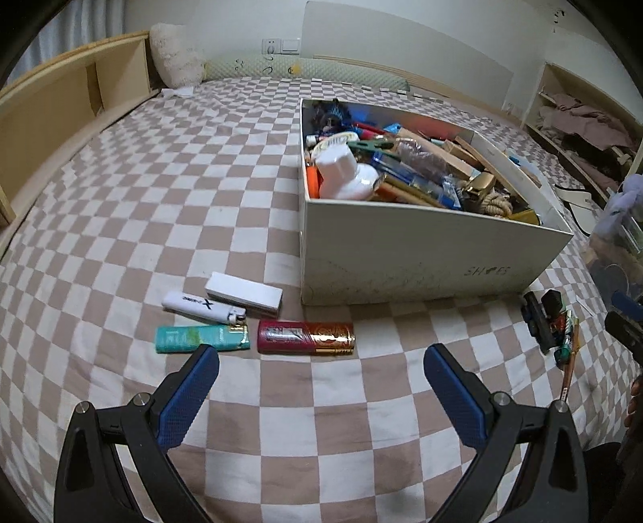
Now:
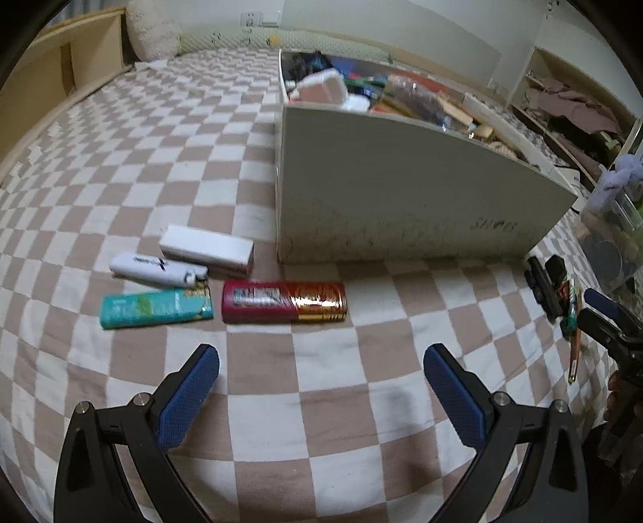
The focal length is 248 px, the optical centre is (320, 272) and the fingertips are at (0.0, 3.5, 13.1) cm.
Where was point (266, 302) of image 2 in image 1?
[292, 338]
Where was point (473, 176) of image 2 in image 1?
[464, 238]
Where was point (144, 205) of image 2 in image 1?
[186, 247]
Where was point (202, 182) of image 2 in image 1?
[236, 229]
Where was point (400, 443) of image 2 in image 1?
[390, 450]
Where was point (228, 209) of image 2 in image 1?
[260, 256]
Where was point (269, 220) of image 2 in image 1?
[295, 267]
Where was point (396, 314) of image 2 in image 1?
[394, 349]
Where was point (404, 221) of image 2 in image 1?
[404, 274]
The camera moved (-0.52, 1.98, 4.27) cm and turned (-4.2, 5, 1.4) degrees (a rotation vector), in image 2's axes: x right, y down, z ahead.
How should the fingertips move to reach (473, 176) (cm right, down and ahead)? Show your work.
Match in image 1: (464, 238)
Lens distortion: too large to triangulate
Depth ≈ 12.3 cm
Right of the camera ≈ 9.5 cm
Down from the camera ≈ -5.9 cm
From the fingertips = (right, down, depth) − fingertips = (9.5, -5.9, 12.3) − (0.0, 3.5, 13.1) = (9.5, -9.4, -0.8) cm
Would closing now pinch that exact spot? no
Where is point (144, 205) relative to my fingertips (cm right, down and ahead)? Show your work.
Match in image 1: (186, 247)
Lens distortion: too large to triangulate
Depth ≈ 17.0 cm
Right of the camera ≈ -15.2 cm
Down from the camera ≈ -5.8 cm
From the fingertips = (right, down, depth) − fingertips = (-15.2, -5.8, 17.0) − (0.0, 3.5, 13.1) = (-15.2, -9.3, 3.9) cm
Would closing now pinch that exact spot? no
